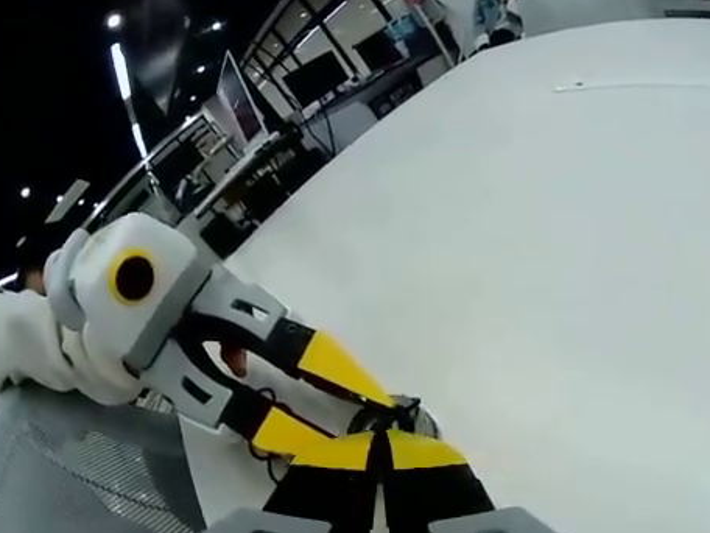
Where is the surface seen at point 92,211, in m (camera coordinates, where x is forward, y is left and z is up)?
(4.402, 4.629, 1.012)

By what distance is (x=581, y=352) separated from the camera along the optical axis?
0.117 metres

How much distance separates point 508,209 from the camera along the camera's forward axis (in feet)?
0.724

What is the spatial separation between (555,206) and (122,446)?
1.318 feet

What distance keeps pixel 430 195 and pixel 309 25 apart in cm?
449.6

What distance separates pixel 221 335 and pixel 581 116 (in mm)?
370

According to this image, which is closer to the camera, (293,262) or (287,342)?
(287,342)

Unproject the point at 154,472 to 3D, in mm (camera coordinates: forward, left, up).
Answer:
(206, 177, -177)

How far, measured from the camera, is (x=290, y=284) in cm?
34.3

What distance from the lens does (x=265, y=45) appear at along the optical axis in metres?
4.161

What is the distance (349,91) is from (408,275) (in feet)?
7.804

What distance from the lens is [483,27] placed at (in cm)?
152.4

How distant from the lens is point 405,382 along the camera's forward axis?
168mm

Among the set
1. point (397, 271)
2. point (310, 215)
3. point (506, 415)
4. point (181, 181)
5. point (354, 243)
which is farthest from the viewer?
point (181, 181)

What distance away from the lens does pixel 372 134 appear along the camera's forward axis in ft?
2.136

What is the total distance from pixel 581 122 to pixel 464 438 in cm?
30.2

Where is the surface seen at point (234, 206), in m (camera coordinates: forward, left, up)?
(3.791, 1.470, 0.735)

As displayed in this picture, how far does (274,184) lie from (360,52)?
1738 millimetres

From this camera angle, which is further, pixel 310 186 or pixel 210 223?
pixel 210 223

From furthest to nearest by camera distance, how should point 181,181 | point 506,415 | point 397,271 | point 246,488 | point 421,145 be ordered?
point 181,181
point 421,145
point 397,271
point 246,488
point 506,415

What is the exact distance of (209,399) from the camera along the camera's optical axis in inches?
5.53

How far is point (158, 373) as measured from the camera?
15.3cm

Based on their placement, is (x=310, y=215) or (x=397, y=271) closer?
(x=397, y=271)
